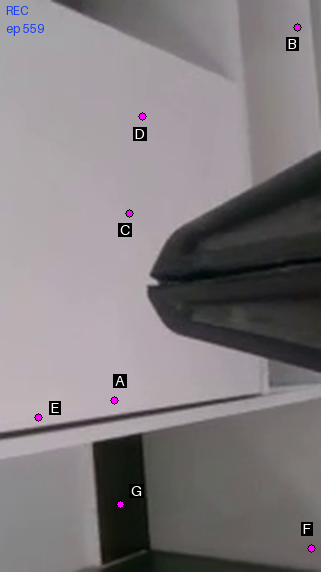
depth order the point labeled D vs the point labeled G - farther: The point labeled G
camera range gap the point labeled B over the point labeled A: 7.2 in
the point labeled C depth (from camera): 13.3 in
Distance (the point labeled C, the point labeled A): 3.4 in
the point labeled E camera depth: 11.1 in
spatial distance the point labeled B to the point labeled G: 14.5 in
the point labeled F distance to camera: 19.1 in
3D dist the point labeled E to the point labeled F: 11.2 in
